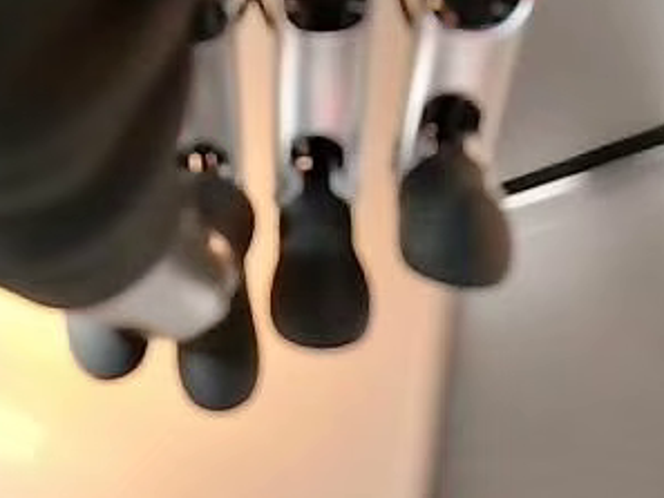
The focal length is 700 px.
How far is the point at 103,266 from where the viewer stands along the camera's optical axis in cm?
6.5

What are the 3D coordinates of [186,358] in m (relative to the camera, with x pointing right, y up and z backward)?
(-0.024, -0.018, -0.114)

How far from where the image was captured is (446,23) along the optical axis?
0.12m

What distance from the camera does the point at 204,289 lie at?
0.08 metres

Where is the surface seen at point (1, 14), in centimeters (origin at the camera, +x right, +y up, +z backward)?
(-2.2, 1.5, -4.6)

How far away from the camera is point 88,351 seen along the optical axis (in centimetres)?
10.6

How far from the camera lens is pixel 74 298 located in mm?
67

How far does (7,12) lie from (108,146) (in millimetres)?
13

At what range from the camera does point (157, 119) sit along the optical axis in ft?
0.20

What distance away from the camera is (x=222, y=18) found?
0.567 ft

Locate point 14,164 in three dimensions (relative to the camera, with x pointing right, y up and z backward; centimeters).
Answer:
(-2.4, 0.7, -5.2)

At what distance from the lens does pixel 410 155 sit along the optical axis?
12.8 cm

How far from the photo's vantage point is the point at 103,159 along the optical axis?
5.7cm
